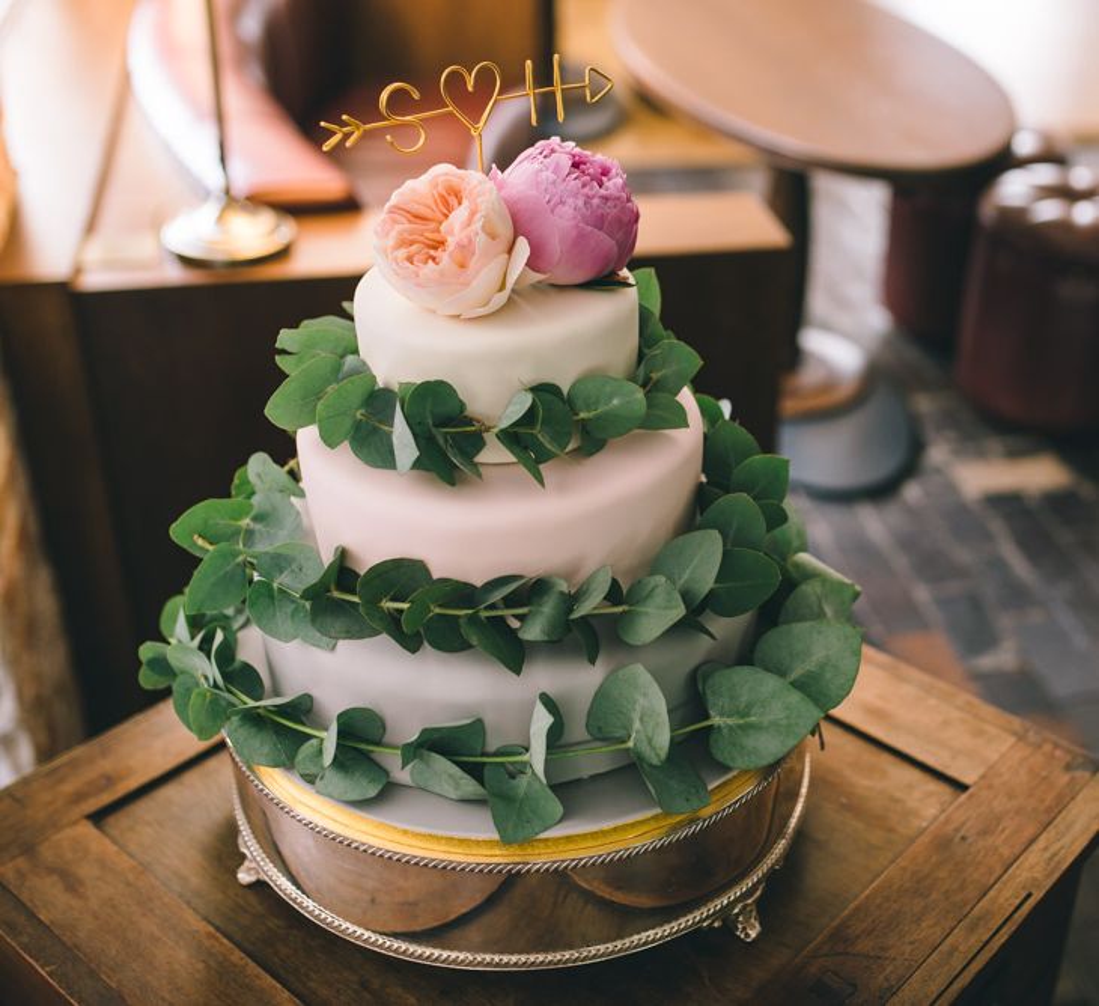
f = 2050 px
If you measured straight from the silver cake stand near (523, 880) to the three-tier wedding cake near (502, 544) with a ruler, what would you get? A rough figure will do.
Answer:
20 centimetres
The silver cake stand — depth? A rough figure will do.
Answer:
119 centimetres
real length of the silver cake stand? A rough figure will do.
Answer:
32 centimetres
